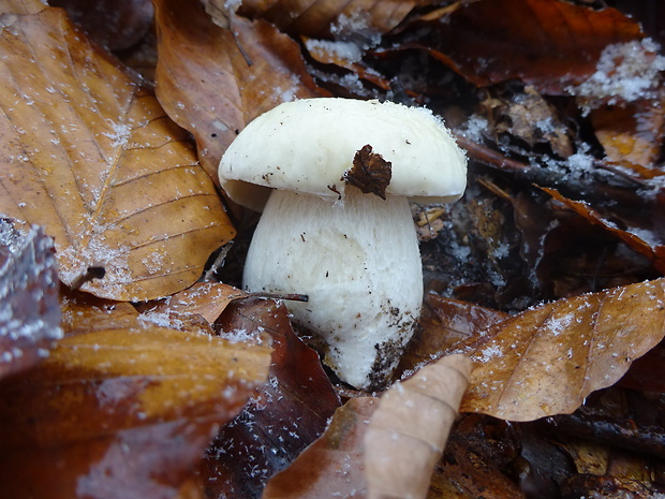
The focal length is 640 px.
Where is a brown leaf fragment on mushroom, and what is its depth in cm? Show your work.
Position in the image: (369, 172)
Endpoints: (356, 152), (385, 197)
Apparent size = sqrt((385 - 356)^2 + (197 - 152)^2) = 54 px
Real size ≈ 1.2 cm
Distance = focal length * real size / apparent size = 640 * 1.2 / 54 = 14.2 cm
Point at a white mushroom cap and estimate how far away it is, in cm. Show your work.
Position in the image: (333, 151)
Endpoints: (225, 153), (459, 149)
Apparent size = sqrt((459 - 225)^2 + (153 - 149)^2) = 234 px
Real size ≈ 5.3 cm
Distance = focal length * real size / apparent size = 640 * 5.3 / 234 = 14.5 cm
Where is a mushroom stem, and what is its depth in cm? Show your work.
Position in the image: (344, 276)
Endpoints: (289, 192), (398, 360)
Apparent size = sqrt((398 - 289)^2 + (360 - 192)^2) = 200 px
Real size ≈ 5.1 cm
Distance = focal length * real size / apparent size = 640 * 5.1 / 200 = 16.3 cm
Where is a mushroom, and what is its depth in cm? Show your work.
Position in the image: (343, 220)
Endpoints: (330, 98), (360, 387)
Apparent size = sqrt((360 - 330)^2 + (387 - 98)^2) = 291 px
Real size ≈ 7.3 cm
Distance = focal length * real size / apparent size = 640 * 7.3 / 291 = 16.1 cm
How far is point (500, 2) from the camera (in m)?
0.21
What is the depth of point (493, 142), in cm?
20.7
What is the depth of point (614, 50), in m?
0.21
